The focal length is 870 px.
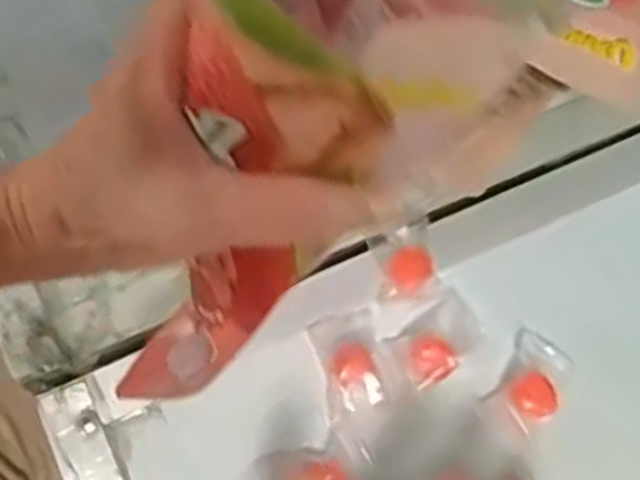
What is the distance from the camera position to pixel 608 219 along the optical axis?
462mm

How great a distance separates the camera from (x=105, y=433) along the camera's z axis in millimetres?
402

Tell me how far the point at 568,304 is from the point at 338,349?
0.120 meters

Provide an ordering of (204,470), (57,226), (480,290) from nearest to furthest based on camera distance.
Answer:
(57,226) < (204,470) < (480,290)

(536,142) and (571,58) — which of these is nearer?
(571,58)

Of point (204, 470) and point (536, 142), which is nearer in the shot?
point (204, 470)

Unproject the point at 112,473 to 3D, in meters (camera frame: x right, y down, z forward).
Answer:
(-0.095, 0.106, 0.395)

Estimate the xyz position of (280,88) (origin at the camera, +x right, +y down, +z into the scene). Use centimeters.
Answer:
(-1.0, -3.7, 21.4)

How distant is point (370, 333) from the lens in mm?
422

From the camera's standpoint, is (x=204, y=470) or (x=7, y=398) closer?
(x=204, y=470)

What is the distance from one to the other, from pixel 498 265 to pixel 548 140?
0.076 metres

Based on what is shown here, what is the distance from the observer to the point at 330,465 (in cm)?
39.6

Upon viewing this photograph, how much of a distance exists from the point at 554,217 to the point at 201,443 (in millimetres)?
213

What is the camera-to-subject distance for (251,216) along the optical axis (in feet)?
0.801

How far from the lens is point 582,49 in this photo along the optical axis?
40.7cm

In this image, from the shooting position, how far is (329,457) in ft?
1.308

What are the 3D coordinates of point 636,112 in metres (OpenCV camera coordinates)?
(0.171, -0.069, 0.484)

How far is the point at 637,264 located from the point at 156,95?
0.992ft

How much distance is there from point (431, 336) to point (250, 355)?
8.7 centimetres

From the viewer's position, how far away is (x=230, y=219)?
0.246m

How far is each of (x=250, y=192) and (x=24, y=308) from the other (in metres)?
0.219

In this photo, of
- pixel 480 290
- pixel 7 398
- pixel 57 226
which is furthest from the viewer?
pixel 7 398

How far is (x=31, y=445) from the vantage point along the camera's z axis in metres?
0.540
